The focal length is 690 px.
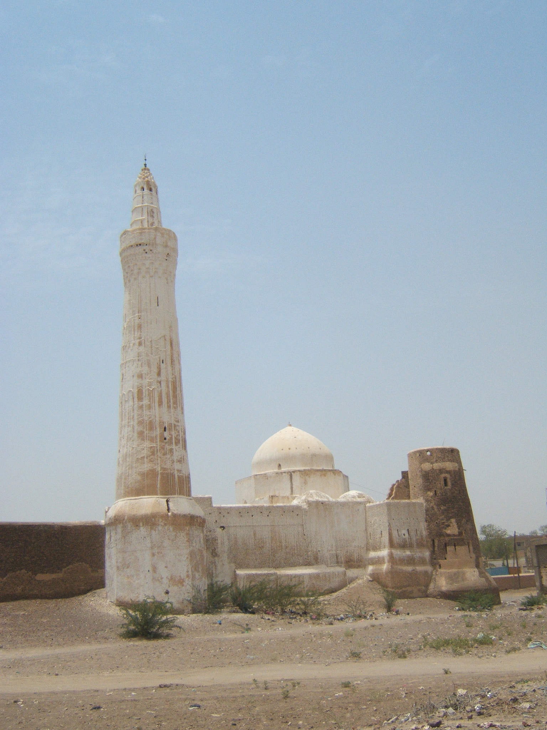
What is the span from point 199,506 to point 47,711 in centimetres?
1177

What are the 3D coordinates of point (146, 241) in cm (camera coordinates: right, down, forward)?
(-390, -379, 2112)

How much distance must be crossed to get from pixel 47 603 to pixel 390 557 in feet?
36.0

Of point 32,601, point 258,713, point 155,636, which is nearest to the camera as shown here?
point 258,713

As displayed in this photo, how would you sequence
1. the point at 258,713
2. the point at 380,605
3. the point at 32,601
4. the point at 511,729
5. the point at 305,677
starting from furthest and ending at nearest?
the point at 380,605 > the point at 32,601 > the point at 305,677 > the point at 258,713 > the point at 511,729

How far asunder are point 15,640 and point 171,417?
7.23m

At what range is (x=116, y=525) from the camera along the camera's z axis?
60.9ft

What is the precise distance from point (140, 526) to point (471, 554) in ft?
38.4

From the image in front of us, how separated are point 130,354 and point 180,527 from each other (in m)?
5.29

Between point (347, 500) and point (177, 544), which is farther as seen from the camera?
point (347, 500)

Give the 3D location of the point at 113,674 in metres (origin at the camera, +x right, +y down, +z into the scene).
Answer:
(-2.63, 5.06, 11.23)

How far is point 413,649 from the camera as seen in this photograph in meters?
12.5

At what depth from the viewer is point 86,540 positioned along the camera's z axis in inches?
768

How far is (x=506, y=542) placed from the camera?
56.0 m

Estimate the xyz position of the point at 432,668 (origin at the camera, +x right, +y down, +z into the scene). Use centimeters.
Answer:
(246, 471, 1064)

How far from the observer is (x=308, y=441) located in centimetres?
2783

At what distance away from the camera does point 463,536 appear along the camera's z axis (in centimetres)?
2355

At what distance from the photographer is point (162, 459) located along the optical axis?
19.3 metres

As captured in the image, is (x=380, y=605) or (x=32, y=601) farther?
(x=380, y=605)

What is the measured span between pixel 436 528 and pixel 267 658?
12704 mm

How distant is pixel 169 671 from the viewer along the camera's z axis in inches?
449

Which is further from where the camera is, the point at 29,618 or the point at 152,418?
the point at 152,418

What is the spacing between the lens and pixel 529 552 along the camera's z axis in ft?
82.6
